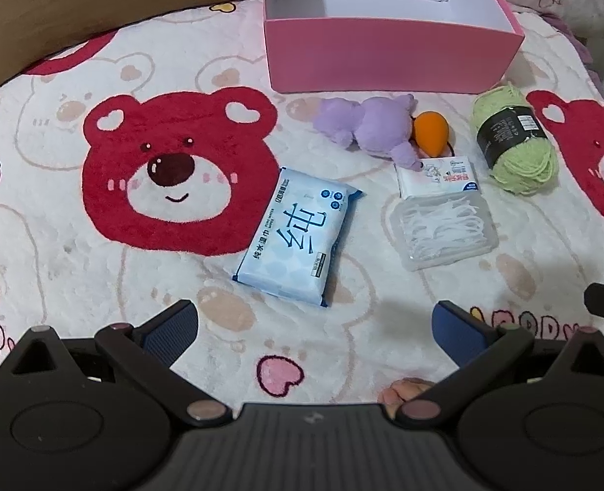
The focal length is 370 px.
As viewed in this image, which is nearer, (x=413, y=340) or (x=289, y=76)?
(x=413, y=340)

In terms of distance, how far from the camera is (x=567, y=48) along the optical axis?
40.5cm

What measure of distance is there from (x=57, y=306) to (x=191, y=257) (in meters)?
0.150

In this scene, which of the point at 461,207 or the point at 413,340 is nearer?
the point at 413,340

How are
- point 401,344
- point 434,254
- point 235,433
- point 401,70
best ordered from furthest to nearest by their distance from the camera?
point 401,70
point 434,254
point 401,344
point 235,433

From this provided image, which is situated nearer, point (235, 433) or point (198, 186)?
point (235, 433)

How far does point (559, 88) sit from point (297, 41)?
0.375 metres

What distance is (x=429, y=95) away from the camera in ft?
1.254

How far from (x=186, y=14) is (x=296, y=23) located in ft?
0.784

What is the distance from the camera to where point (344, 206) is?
328 millimetres

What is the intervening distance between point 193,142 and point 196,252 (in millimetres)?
122

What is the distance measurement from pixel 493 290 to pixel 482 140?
15.1 centimetres

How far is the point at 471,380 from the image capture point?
6.6cm

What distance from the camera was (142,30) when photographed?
41.2cm

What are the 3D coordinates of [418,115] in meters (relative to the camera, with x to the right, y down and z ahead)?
(0.129, -0.142, 0.371)

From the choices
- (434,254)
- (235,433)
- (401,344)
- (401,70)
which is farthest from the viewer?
(401,70)

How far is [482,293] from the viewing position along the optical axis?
1.002 feet

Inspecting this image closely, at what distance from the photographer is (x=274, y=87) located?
371mm

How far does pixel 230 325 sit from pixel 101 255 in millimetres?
146

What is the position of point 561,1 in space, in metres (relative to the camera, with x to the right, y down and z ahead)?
(0.517, -0.474, 0.461)

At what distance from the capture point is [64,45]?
401 millimetres

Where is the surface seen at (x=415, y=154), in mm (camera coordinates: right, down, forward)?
(113, -90, 344)

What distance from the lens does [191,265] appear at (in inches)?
12.27
